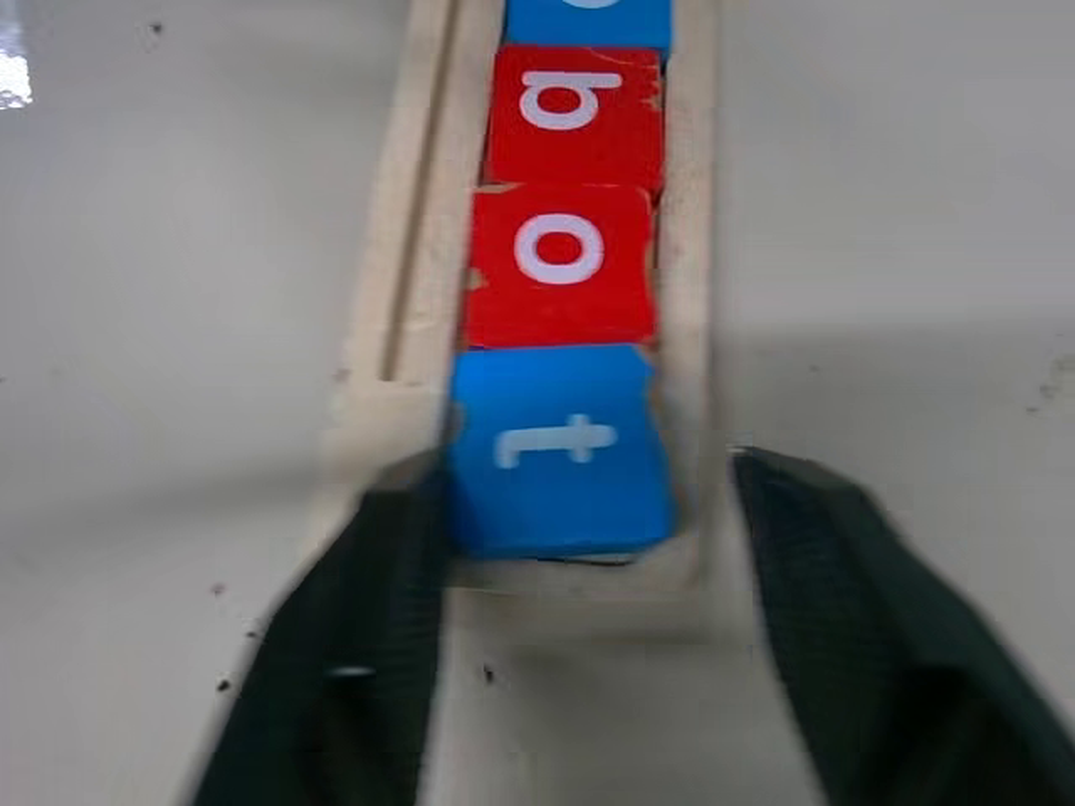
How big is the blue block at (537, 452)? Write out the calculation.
Real span ~ 3.2 cm
Endpoints: (449, 457), (662, 446)
Span in pixels = sqrt((662 - 449)**2 + (457 - 446)**2) = 213 px
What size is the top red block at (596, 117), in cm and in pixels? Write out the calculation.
Real span ~ 3.2 cm
Endpoints: (491, 111), (662, 121)
Span in pixels = sqrt((662 - 491)**2 + (121 - 111)**2) = 171 px
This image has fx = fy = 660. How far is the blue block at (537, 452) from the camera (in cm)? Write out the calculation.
Depth = focal length * real span / span in pixels = 660 * 3.2 / 213 = 9.9 cm
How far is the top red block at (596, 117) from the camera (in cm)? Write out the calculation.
Depth = focal length * real span / span in pixels = 660 * 3.2 / 171 = 12.4 cm
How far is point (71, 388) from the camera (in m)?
0.121
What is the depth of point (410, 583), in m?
0.073
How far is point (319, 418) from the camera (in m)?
0.121
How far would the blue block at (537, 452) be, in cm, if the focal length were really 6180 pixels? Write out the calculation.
Depth = focal length * real span / span in pixels = 6180 * 3.2 / 213 = 92.8 cm
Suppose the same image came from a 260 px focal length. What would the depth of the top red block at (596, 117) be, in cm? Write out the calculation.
Depth = focal length * real span / span in pixels = 260 * 3.2 / 171 = 4.9 cm
